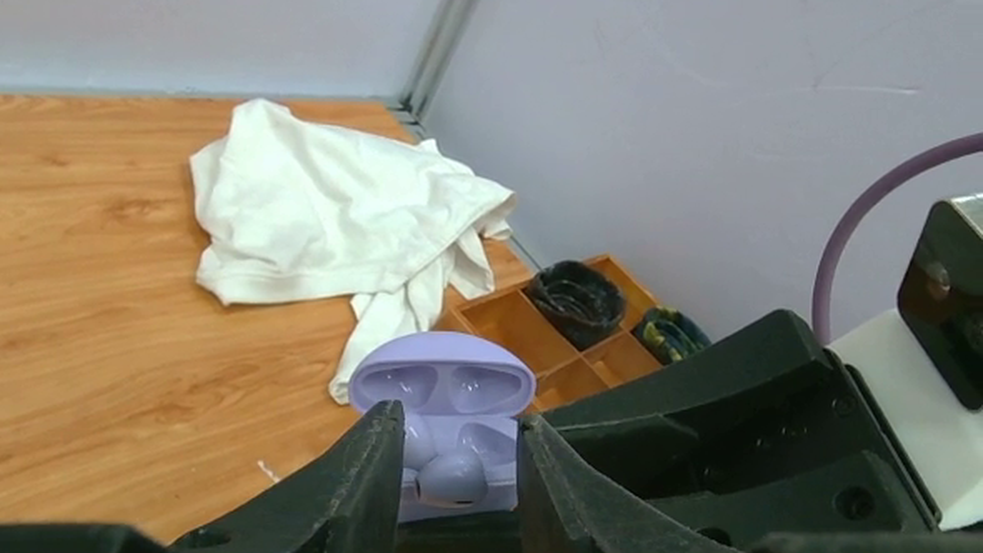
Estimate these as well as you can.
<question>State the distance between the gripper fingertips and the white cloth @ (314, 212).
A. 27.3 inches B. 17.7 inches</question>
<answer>B.</answer>
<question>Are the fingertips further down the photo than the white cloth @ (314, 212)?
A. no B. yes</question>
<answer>B.</answer>
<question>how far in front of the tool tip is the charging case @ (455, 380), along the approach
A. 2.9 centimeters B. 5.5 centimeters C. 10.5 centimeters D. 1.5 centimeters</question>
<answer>D.</answer>
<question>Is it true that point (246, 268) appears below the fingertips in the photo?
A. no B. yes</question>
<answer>A.</answer>
